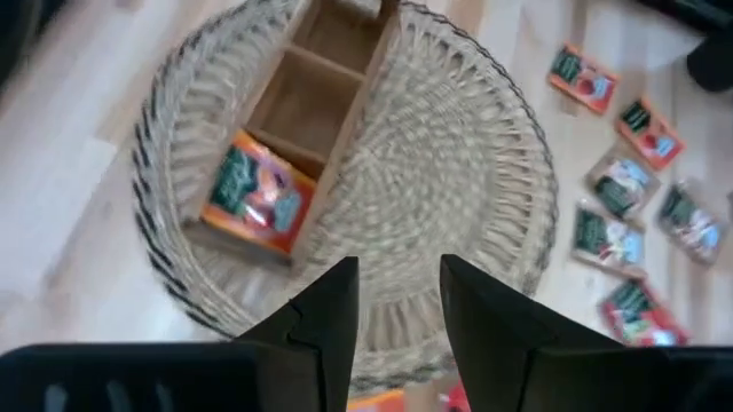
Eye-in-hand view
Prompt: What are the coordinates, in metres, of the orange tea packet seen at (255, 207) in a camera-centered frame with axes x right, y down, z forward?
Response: (-0.077, -0.001, 0.255)

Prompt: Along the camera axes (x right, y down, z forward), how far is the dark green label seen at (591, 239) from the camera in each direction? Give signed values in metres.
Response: (0.220, 0.030, 0.363)

